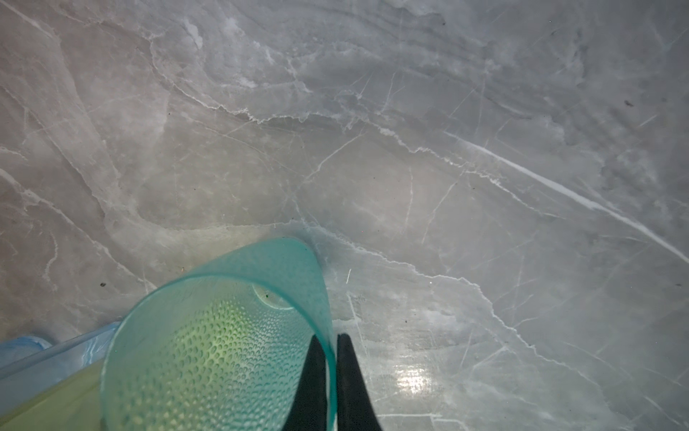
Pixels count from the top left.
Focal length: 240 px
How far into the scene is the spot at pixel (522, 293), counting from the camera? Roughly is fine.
around 19 cm

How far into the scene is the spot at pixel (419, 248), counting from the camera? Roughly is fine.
around 19 cm

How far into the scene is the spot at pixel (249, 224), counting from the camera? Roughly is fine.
around 20 cm

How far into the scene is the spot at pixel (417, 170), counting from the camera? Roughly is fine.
around 19 cm

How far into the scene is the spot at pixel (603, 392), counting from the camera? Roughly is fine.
around 19 cm

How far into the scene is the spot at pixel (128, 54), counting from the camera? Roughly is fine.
around 20 cm

